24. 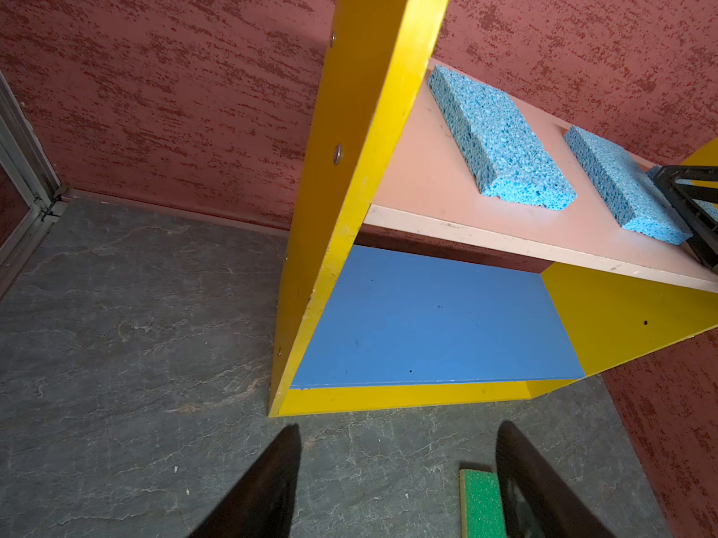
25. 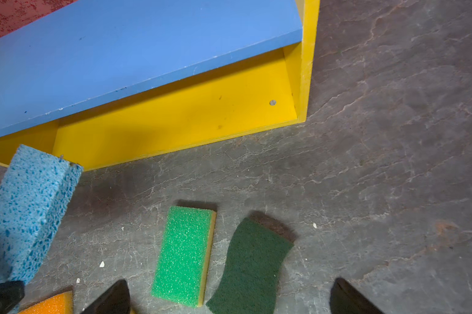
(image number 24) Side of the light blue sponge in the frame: right.
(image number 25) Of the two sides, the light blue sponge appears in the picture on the left.
